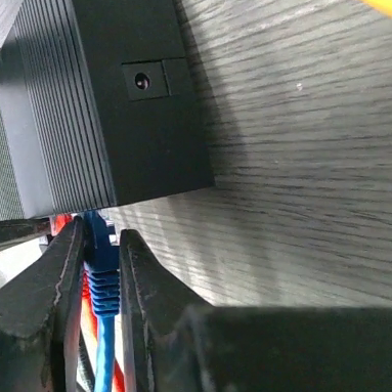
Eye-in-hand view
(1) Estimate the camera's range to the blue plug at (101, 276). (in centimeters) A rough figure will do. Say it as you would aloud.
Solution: thirteen centimetres
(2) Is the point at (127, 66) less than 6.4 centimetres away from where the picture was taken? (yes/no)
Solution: no
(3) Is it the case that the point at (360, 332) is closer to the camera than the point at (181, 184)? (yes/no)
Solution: yes
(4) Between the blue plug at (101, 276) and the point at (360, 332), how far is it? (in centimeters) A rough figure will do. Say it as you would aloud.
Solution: eleven centimetres
